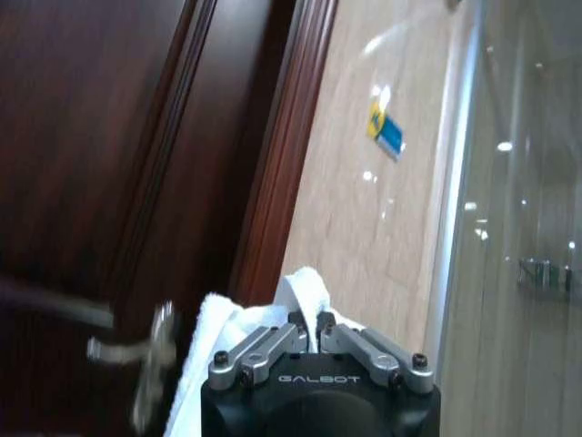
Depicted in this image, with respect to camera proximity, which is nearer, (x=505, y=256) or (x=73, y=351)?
(x=73, y=351)

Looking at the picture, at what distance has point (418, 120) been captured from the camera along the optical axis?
753 millimetres

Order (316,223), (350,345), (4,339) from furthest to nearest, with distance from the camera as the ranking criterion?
(316,223) → (4,339) → (350,345)

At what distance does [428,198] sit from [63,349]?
77.8 cm

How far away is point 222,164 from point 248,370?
43.9 cm

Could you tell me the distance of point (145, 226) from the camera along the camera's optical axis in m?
0.46

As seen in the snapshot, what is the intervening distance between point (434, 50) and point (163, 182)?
750 mm

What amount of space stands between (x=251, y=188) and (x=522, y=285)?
2.234 feet

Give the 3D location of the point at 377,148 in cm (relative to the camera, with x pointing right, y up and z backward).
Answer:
(18.2, 12.0, -65.6)

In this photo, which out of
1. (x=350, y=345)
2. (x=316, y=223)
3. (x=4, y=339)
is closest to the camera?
(x=350, y=345)

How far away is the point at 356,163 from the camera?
2.021 ft

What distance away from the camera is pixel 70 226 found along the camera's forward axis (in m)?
0.41

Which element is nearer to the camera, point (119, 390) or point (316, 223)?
point (119, 390)

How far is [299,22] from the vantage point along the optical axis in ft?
1.74

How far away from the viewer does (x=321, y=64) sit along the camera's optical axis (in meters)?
0.54

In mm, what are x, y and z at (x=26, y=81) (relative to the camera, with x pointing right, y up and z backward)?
(-358, 139, -392)

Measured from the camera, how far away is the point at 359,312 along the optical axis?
1.979 ft

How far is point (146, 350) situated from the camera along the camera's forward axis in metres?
0.43

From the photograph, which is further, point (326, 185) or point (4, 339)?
point (326, 185)

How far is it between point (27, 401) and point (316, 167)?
0.49 m

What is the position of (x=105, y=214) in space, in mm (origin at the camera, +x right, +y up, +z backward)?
(-279, 7, -431)

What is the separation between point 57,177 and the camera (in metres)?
0.40

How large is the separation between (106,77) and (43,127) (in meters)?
0.10
